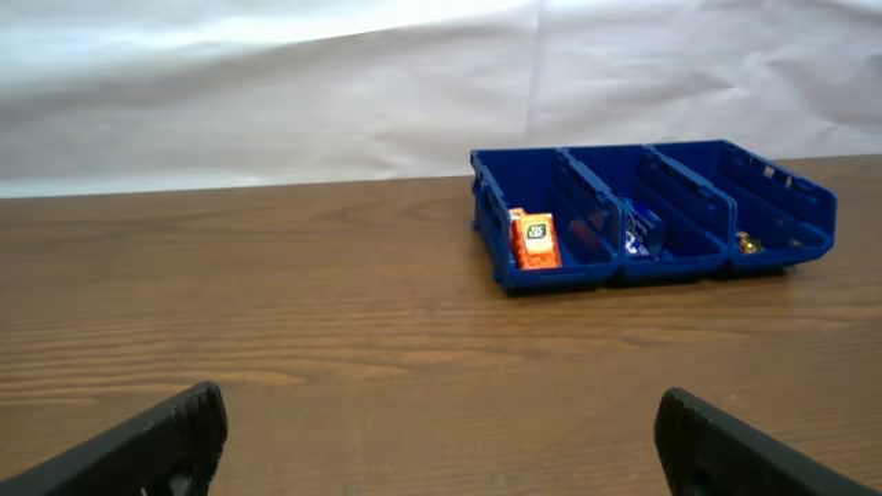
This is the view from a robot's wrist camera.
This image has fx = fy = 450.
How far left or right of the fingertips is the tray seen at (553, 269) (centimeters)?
8.5 centimeters right
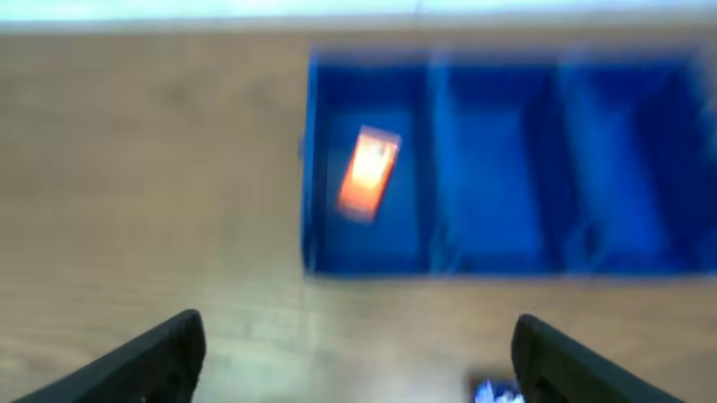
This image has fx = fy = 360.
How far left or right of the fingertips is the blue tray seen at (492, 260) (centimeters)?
10.3 centimeters right
